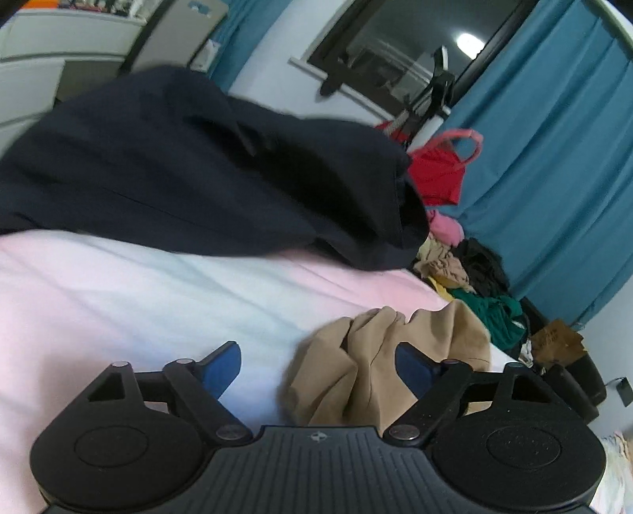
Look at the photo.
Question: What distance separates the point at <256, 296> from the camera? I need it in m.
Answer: 0.187

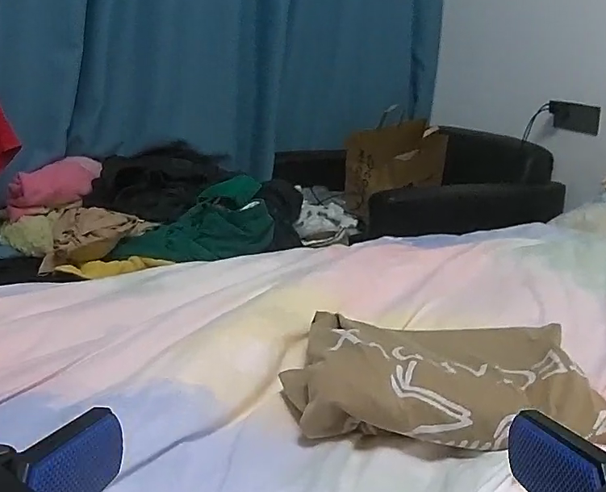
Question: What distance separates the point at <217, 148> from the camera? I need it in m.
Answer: 1.894

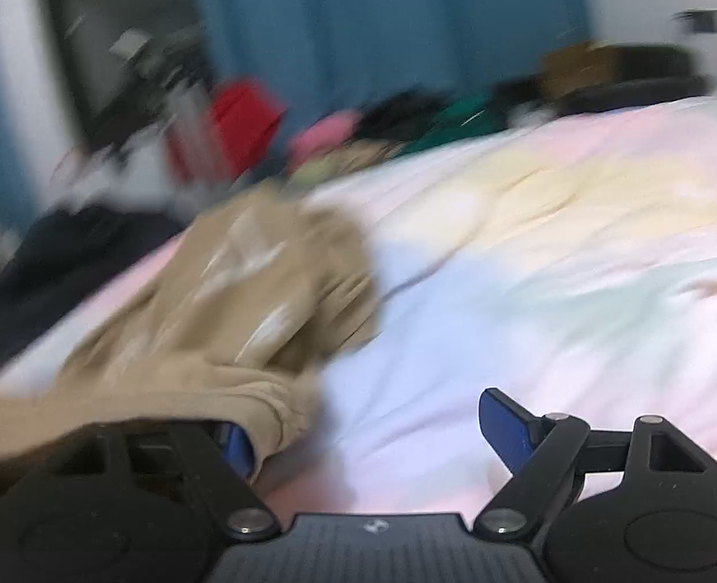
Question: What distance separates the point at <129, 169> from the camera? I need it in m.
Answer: 1.604

